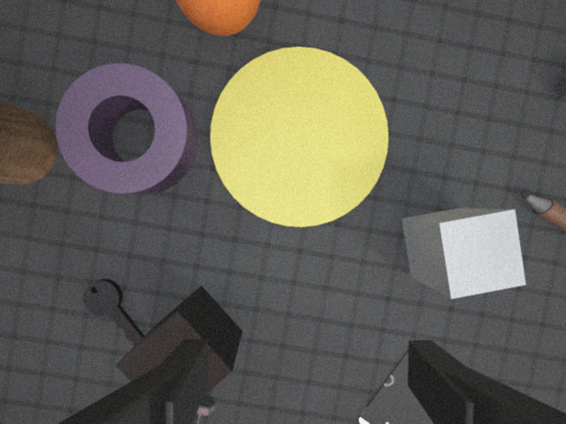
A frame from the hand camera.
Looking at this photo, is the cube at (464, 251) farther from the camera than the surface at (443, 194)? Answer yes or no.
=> no
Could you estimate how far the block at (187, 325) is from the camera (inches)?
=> Depth: 4.4 inches.
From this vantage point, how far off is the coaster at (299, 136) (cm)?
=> 14.3 centimetres, roughly.
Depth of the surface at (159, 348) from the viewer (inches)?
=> I'd estimate 4.4 inches.
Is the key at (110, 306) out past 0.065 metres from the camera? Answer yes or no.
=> yes
